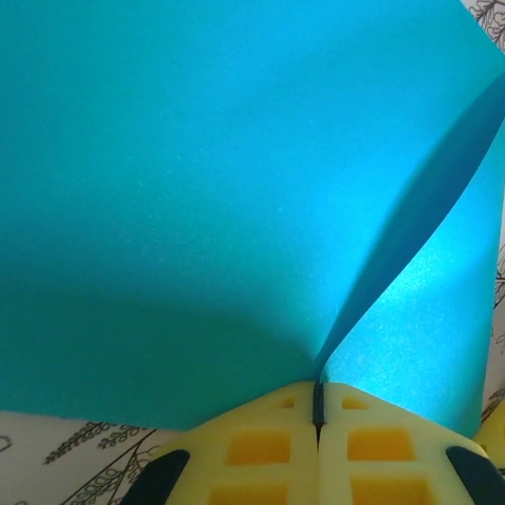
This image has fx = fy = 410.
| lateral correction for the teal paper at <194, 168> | 20 mm left. |
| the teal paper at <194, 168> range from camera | 65 mm. |
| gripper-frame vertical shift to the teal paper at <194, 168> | 56 mm up. |
